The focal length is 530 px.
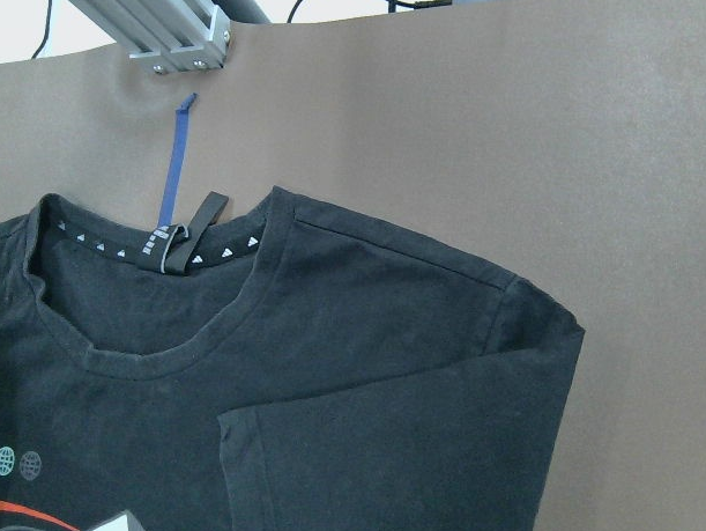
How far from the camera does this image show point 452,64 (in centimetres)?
31.1

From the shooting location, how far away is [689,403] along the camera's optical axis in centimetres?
23.5

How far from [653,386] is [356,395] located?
139 millimetres

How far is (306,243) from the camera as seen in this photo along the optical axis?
11.98 inches

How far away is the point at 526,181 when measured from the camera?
281 mm

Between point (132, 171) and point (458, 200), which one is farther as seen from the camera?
point (132, 171)

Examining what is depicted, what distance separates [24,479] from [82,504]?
4.9 centimetres

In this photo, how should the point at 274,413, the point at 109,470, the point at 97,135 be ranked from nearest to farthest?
the point at 274,413 < the point at 109,470 < the point at 97,135

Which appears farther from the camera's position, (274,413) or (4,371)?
(4,371)

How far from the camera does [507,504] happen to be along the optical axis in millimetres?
240

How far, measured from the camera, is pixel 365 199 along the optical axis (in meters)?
0.308

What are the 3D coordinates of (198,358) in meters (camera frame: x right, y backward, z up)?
(-0.091, -0.314, -0.054)

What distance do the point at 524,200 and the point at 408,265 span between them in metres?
0.069

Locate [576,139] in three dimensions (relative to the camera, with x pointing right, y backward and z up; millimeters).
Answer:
(116, -278, 65)

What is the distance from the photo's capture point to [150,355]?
32.3 cm

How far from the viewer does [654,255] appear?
254 millimetres

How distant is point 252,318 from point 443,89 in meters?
0.172

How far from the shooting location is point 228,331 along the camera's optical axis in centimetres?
31.1

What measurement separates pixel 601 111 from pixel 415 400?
177mm

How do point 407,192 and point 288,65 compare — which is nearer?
point 407,192

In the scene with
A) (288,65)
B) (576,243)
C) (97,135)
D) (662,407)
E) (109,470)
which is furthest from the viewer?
(97,135)

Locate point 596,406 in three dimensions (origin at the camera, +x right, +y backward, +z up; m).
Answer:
(0.112, -0.245, -0.065)

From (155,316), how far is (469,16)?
262mm
